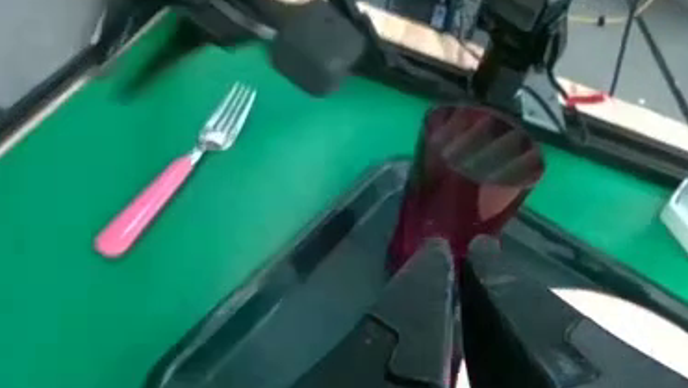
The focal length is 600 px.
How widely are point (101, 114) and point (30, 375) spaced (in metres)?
0.227

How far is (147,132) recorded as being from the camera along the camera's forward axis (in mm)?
494

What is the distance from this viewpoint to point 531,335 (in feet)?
0.225

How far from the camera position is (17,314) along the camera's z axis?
35.7cm

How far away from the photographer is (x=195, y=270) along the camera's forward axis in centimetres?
40.6

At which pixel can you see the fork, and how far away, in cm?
(173,182), 45.3 cm

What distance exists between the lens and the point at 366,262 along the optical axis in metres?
0.439

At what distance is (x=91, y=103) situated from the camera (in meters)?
0.504

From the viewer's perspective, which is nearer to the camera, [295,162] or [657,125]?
[295,162]

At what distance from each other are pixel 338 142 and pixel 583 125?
29.9cm

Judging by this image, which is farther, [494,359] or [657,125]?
[657,125]

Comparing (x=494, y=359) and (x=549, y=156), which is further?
(x=549, y=156)

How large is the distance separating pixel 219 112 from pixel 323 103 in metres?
0.103

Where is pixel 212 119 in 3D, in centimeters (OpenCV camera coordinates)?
(-10.9, -6.3, 52.3)

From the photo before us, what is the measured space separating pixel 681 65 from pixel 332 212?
3.580 metres

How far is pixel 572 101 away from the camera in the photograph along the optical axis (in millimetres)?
675

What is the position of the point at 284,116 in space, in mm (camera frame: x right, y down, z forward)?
(-52, -71, 554)

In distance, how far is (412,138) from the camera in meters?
0.580
